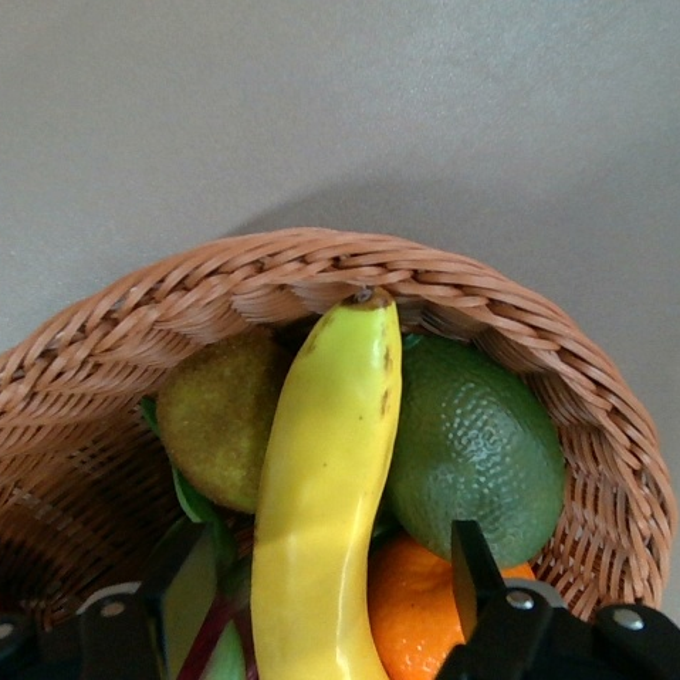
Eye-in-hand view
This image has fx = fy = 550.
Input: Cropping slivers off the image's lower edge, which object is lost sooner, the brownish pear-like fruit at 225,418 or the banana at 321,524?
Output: the banana
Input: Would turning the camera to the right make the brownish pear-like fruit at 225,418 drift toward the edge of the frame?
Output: yes
